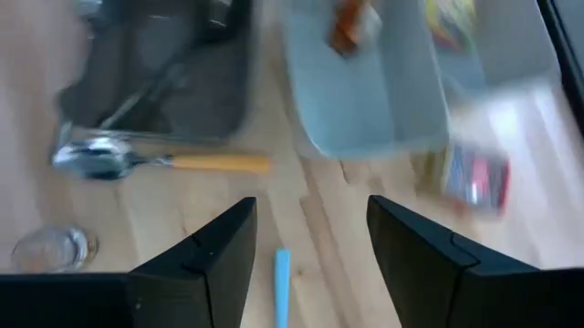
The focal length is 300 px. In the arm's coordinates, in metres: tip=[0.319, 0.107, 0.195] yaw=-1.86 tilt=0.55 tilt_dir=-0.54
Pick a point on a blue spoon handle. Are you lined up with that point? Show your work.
Blue spoon handle: at (281, 282)
Going straight down, the gripper lands at: (271, 212)
Gap right in the picture ≈ 0.011 m
Gap up in the picture ≈ -0.069 m
Picture right, in the arm's axes = (cos(yaw), sin(yaw)) = (cos(-1.86), sin(-1.86)) = (-0.285, -0.958)
Picture up, in the arm's axes = (-sin(yaw), cos(yaw)) = (0.958, -0.285)
Move = gap right · picture right + gap up · picture up = 0.011 · (-0.285, -0.958) + (-0.069) · (0.958, -0.285) = (-0.069, 0.009) m
New position = tip + move = (0.319, 0.107) + (-0.069, 0.009) = (0.250, 0.116) m
Distance to move = √((-0.069)² + 0.009²) = 0.070 m
Lined up (within 0.02 m)? 0.070 ≥ 0.02, so no
